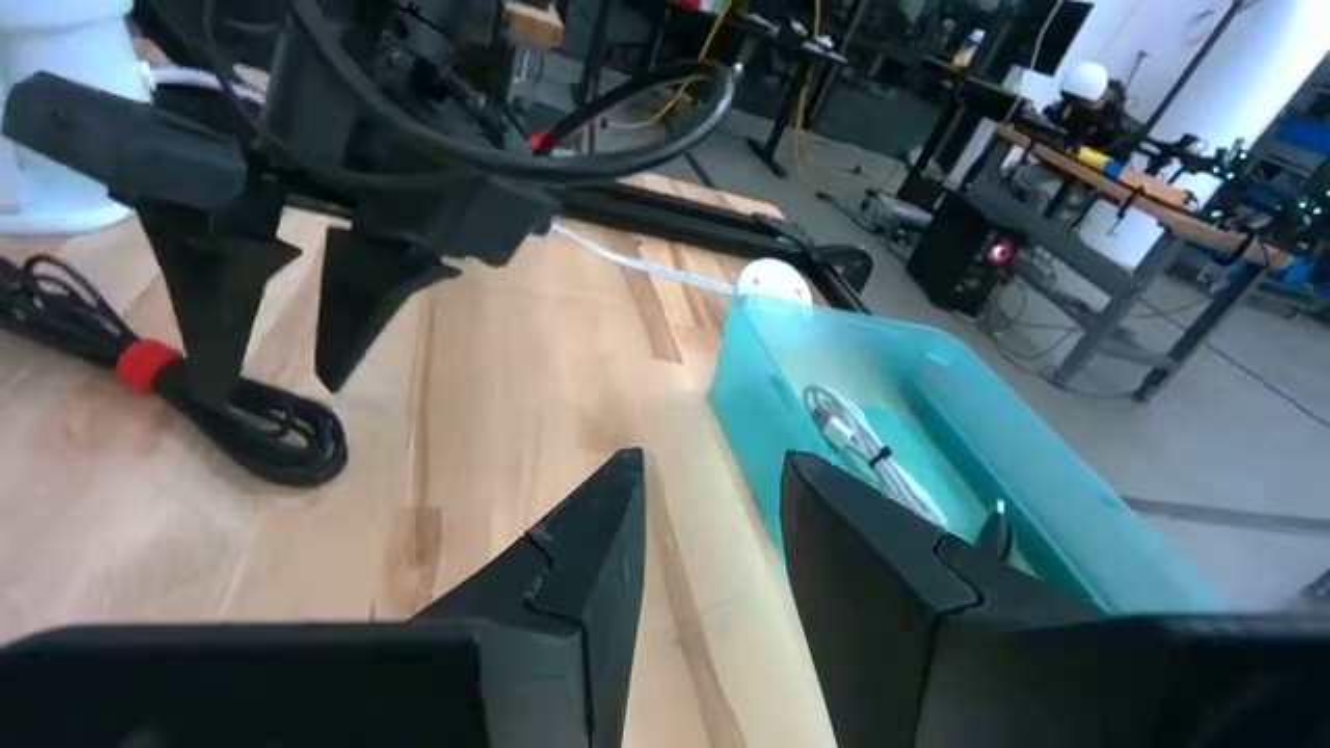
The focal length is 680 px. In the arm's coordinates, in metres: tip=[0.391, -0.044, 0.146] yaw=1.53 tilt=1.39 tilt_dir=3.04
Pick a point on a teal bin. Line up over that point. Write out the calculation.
Teal bin: at (971, 443)
Spot straight below the gripper: below the picture
Gap right in the picture ≈ 0.243 m
Gap up in the picture ≈ 0.274 m
Picture right, in the arm's axes = (cos(yaw), sin(yaw)) = (cos(1.53), sin(1.53)) = (0.041, 0.999)
Picture up, in the arm's axes = (-sin(yaw), cos(yaw)) = (-0.999, 0.041)
Move = gap right * picture right + gap up * picture up = 0.243 * (0.041, 0.999) + 0.274 * (-0.999, 0.041) = (-0.264, 0.254) m
Target = tip + move = (0.391, -0.044) + (-0.264, 0.254) = (0.127, 0.210) m
Length of the move = sqrt((-0.264)^2 + 0.254^2) = 0.366 m
Lined up already (within 0.02 m)? 0.366 >= 0.02, so no
